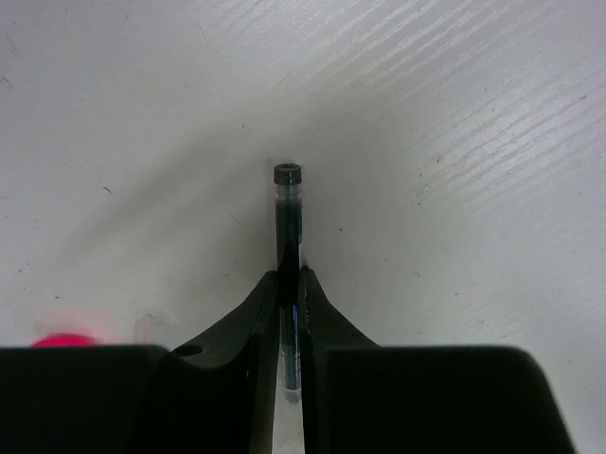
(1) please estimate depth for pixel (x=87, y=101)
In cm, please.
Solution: 12.2cm
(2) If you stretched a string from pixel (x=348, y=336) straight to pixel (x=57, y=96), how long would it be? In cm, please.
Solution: 12.0cm
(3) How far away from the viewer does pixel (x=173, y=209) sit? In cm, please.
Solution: 13.9cm
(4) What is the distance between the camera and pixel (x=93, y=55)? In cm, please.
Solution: 11.6cm
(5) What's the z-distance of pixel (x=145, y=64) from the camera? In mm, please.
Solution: 117mm
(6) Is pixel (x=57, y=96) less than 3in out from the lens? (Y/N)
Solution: N
